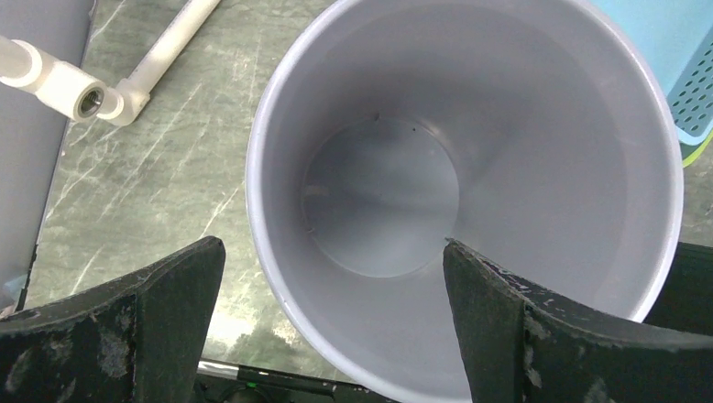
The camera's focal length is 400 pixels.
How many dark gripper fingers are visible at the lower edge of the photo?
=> Two gripper fingers.
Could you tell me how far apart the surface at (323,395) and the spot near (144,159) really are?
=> approximately 348 millimeters
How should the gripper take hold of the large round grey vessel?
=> It should grip the rim firmly but gently, with one finger on each side of the wall.
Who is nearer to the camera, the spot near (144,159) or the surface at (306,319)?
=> the surface at (306,319)
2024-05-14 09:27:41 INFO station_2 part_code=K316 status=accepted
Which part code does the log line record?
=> The log line records the part code K316.
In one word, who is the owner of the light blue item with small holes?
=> Unknown
